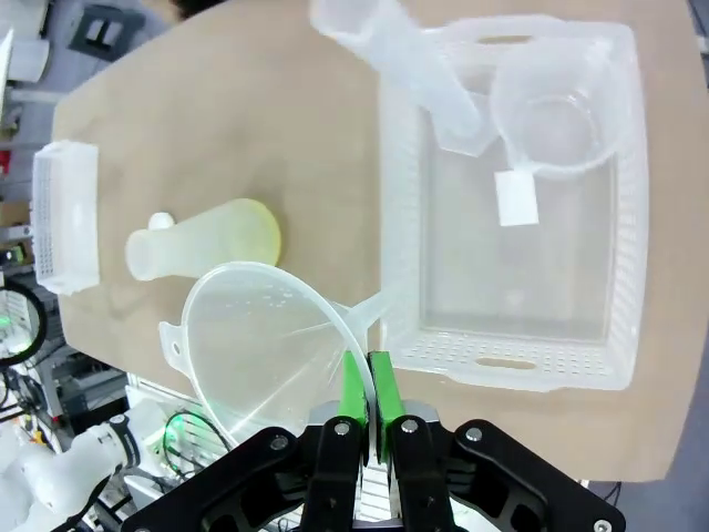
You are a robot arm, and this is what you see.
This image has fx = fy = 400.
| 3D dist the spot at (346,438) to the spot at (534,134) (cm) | 34 |
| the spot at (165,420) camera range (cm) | 83 |
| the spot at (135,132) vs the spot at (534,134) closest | spot at (534,134) |
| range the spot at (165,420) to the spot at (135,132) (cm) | 65 |
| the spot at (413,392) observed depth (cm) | 42 |
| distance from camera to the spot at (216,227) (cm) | 39 |
